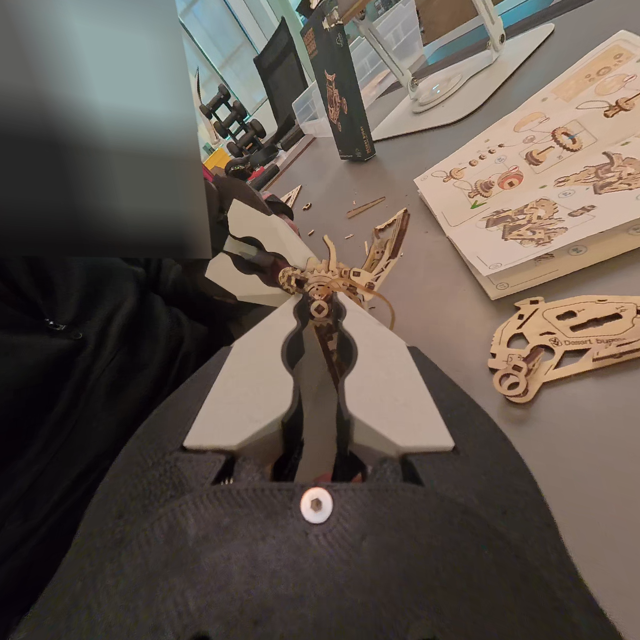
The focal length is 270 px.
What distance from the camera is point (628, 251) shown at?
13.9 centimetres

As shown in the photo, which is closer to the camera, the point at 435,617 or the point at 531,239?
the point at 435,617

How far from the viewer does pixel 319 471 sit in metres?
0.172

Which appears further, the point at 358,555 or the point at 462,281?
the point at 462,281

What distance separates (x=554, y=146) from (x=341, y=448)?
0.867 ft

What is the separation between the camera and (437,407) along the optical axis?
73 mm

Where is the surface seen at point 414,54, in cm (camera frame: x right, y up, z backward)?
(21.5, 60.5, -61.2)

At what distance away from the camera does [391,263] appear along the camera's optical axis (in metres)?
0.150

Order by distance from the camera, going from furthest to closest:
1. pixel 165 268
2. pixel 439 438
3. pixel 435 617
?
pixel 165 268
pixel 439 438
pixel 435 617

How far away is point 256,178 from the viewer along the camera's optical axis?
842 mm

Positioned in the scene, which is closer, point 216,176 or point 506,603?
point 506,603

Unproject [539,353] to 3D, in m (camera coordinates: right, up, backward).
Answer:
(0.105, -0.016, -0.128)

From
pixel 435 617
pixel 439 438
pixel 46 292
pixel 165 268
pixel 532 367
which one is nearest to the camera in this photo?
pixel 435 617

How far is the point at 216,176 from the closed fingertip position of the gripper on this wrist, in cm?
14.3

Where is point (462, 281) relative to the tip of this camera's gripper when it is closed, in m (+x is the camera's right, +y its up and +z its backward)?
(0.101, 0.012, -0.038)

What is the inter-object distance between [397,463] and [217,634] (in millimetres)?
41

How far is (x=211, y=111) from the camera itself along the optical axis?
1179 mm

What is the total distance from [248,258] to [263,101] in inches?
221.69

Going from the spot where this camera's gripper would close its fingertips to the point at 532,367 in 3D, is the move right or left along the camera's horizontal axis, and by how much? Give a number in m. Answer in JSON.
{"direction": "right", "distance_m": 0.101}

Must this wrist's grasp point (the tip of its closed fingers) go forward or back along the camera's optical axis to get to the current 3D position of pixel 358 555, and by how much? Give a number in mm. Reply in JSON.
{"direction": "back", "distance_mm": 109}

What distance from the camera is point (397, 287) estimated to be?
0.743 ft

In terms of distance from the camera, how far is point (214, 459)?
0.060m

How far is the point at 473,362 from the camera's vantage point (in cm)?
15.4

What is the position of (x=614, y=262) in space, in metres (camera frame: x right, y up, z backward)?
(0.154, 0.030, -0.140)

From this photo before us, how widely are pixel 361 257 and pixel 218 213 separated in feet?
0.481

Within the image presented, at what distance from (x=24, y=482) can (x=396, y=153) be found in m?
0.511

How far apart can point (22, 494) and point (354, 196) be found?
0.439 m
